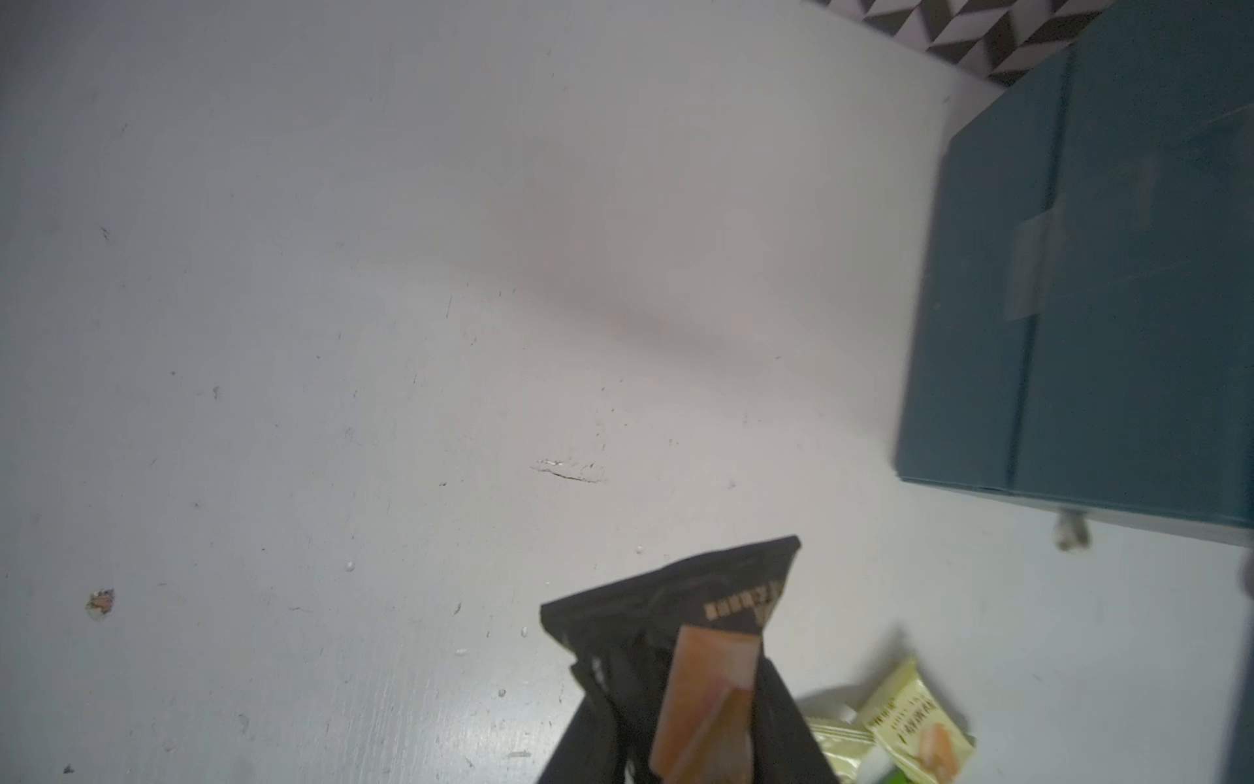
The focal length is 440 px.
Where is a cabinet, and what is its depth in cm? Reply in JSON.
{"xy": [1085, 271], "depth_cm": 19.1}
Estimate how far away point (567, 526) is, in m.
0.245
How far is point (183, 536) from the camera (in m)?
0.208
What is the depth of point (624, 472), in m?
0.252
